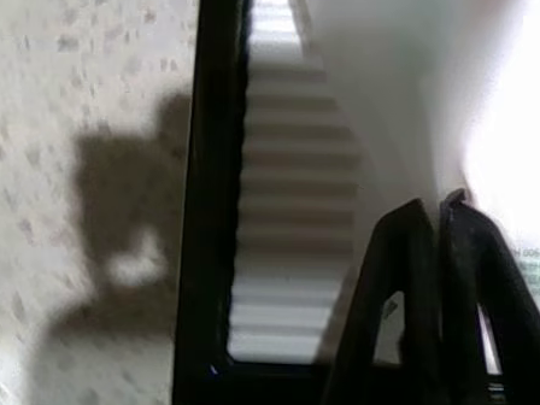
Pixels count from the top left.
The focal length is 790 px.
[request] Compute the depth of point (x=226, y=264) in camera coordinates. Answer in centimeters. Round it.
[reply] 15 cm
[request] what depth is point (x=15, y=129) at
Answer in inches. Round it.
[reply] 10 in
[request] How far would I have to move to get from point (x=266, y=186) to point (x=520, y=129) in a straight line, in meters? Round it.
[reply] 0.05 m
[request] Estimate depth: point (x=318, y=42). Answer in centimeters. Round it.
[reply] 15 cm
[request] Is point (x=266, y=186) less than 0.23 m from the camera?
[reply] yes
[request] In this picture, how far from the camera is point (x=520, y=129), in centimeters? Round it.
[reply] 14 cm
